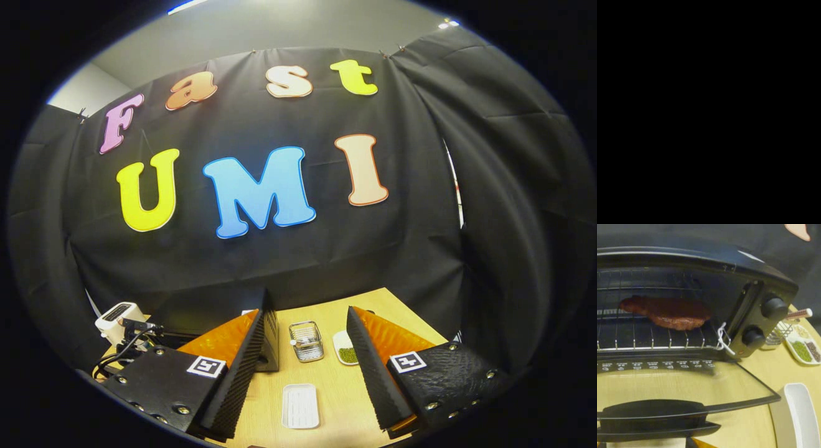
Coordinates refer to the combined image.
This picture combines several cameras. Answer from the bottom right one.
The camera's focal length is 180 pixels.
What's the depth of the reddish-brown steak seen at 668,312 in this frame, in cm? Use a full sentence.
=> Along the camera's viewing axis, the reddish-brown steak seen at 668,312 is 23.8 cm out.
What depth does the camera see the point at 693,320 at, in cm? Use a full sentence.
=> The point at 693,320 appears at a camera distance of 24.2 cm.
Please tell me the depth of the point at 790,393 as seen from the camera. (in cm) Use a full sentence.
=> In camera coordinates, the point at 790,393 has a depth of 29.5 cm.
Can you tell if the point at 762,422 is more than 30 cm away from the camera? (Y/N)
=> N.
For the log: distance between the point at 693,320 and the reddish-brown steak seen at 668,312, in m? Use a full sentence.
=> A string stretched from the point at 693,320 to the reddish-brown steak seen at 668,312 would measure 0.036 m.
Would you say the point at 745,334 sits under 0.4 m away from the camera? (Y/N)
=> Y.
